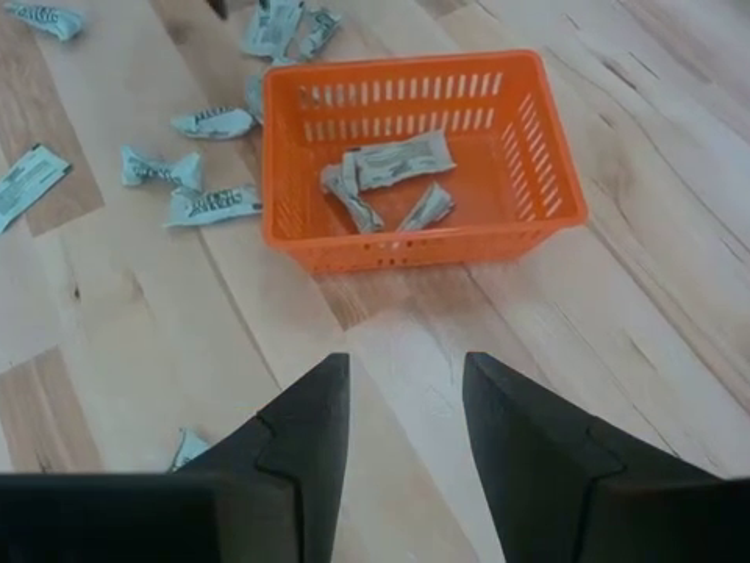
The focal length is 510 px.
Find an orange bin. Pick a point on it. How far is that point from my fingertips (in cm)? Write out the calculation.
Where the fingertips would meet: at (408, 372), depth ≈ 10.9 cm
Orange bin: at (342, 107), depth ≈ 30.0 cm
Ahead = object depth - fingertip depth = 30.0 - 10.9 = 19.1 cm
Right of the fingertips ≈ -2.0 cm
Down from the fingertips ≈ -12.4 cm
Straight-line distance = sqrt(ahead^2 + right^2 + down^2) = sqrt(19.1^2 + (-2.0)^2 + (-12.4)^2) = 22.9 cm
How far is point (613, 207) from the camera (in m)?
0.31
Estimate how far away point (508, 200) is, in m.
0.30
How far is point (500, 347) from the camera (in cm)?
27.3
